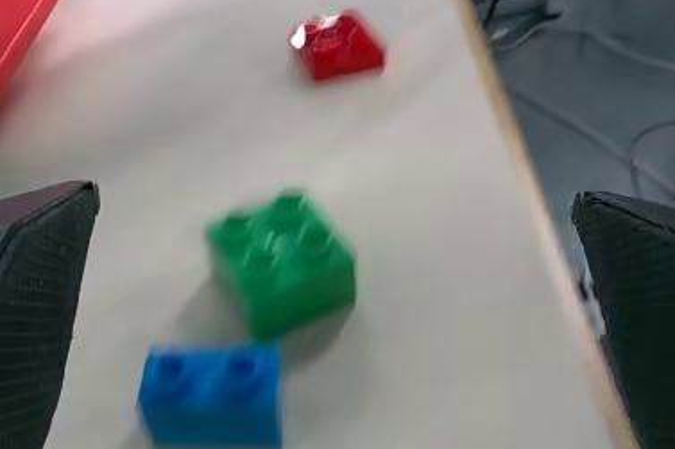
**Please check if the small blue block @ <205, 396>'s width goes beyond 2 centimetres.**
Yep

**What gripper opening do I need for the red block @ <341, 45>? Report lengths in centimeters.**
roughly 3.3 centimetres

**Which is closest to the camera between the green block @ <280, 256> and the small blue block @ <205, 396>?**
The small blue block is nearer the lens.

